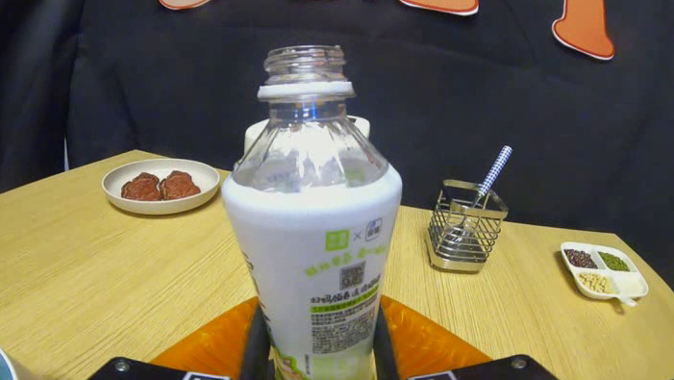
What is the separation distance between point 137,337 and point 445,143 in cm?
53.1

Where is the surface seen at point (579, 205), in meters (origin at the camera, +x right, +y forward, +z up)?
(0.487, 0.496, -0.046)

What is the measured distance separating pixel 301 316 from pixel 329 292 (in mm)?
17

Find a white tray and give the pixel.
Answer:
(602, 271)

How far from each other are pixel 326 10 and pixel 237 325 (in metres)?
0.56

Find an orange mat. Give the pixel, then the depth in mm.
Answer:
[213, 342], 101 mm

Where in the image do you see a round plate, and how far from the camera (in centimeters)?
(161, 187), 44.0 centimeters

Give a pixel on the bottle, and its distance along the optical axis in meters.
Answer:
(312,233), 0.081 meters

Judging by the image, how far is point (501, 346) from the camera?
0.22 metres

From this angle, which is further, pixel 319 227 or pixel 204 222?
pixel 204 222

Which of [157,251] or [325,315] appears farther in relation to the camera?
[157,251]

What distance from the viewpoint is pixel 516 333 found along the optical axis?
231 millimetres

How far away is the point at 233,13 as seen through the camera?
0.53 meters

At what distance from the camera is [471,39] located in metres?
0.44

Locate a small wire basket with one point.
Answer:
(464,227)

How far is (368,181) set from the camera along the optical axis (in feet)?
0.29

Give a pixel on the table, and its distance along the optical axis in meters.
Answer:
(64, 274), 0.237 meters

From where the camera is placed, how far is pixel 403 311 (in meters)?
0.13

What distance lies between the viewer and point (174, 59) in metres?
0.61

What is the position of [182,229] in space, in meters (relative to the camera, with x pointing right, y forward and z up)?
(-0.193, 0.361, -0.060)

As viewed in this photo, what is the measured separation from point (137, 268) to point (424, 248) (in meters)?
0.33

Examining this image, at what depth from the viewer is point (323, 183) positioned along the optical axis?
83 millimetres
